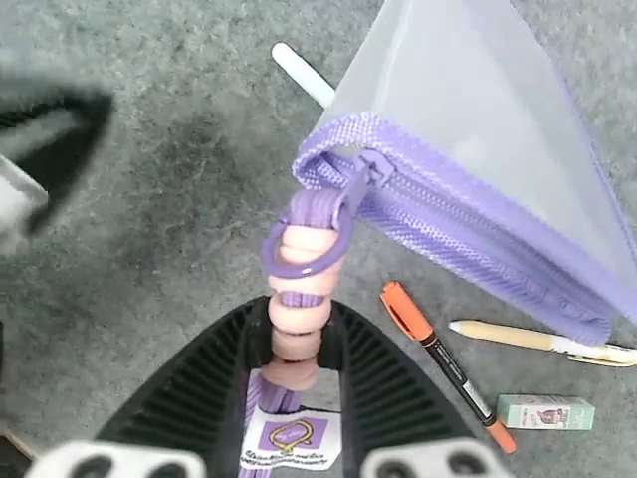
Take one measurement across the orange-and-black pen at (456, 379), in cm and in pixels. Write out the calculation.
Actual size ≈ 13.9 cm
Edge pixels: (384, 286), (512, 452)
Size in the image = √((512 - 384)² + (452 - 286)²) = 210 px
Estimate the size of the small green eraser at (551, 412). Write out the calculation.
Actual size ≈ 6.1 cm
Edge pixels: (497, 411), (593, 414)
Size in the image = √((593 - 497)² + (414 - 411)²) = 96 px
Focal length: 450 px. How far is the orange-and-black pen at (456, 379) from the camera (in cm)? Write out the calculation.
Distance from the camera = focal length · actual size / size in the image = 450 · 13.9 / 210 = 29.8 cm
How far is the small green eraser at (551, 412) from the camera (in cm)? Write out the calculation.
Distance from the camera = focal length · actual size / size in the image = 450 · 6.1 / 96 = 28.6 cm
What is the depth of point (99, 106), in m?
0.26
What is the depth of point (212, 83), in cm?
26.8
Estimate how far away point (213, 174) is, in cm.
27.1
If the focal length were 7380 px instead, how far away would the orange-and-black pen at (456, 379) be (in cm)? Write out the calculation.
Distance from the camera = focal length · actual size / size in the image = 7380 · 13.9 / 210 = 488.5 cm
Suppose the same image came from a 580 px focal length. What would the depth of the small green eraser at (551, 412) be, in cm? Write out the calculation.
Distance from the camera = focal length · actual size / size in the image = 580 · 6.1 / 96 = 36.9 cm
